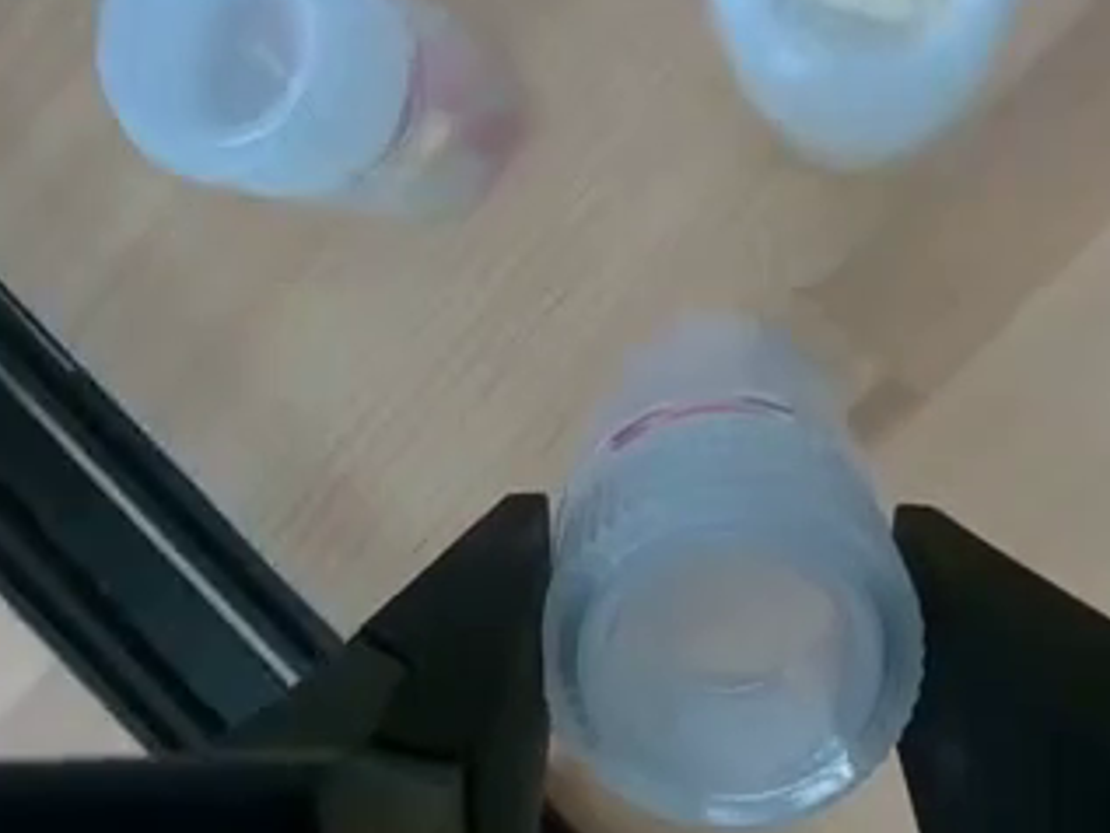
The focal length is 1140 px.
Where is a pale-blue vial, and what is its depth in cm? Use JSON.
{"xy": [726, 617], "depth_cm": 8.9}
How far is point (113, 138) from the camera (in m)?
0.20
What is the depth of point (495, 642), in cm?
7.6
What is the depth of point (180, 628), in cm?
34.5
